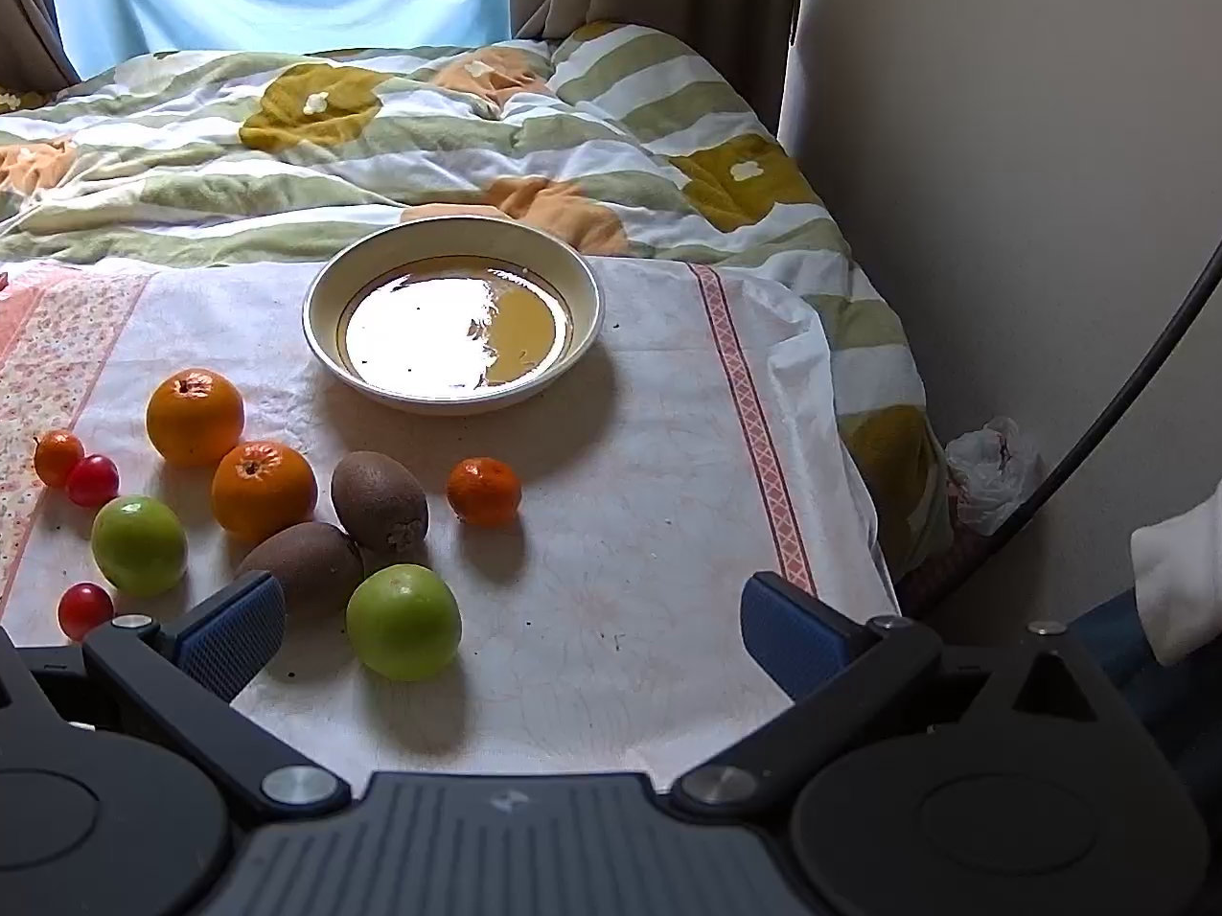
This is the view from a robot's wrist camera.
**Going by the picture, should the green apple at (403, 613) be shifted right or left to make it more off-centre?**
left

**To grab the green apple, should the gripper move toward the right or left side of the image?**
left

